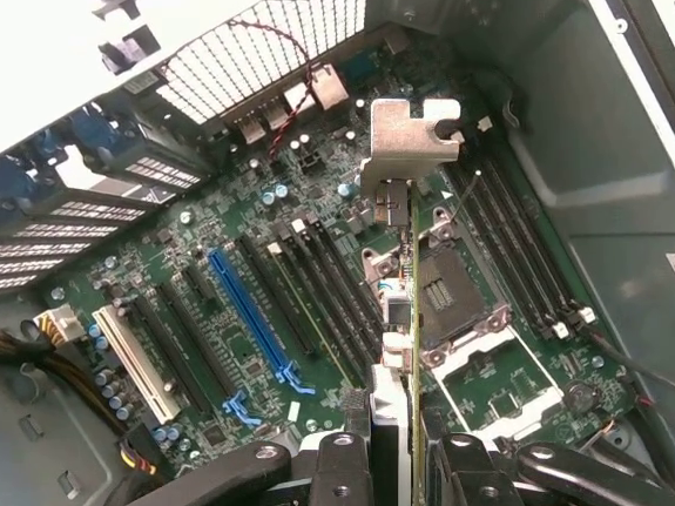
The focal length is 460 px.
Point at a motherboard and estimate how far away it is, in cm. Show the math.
Location: (234, 314)
Opposite edges: (154, 439), (539, 203)
Size in pixels = √((539 - 154)² + (439 - 203)²) = 452 px
Real size ≈ 30.8 cm
Depth = focal length × real size / size in pixels = 460 × 30.8 / 452 = 31.3 cm
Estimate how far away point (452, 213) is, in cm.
31.2
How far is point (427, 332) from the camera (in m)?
0.315
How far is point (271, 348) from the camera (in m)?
0.306
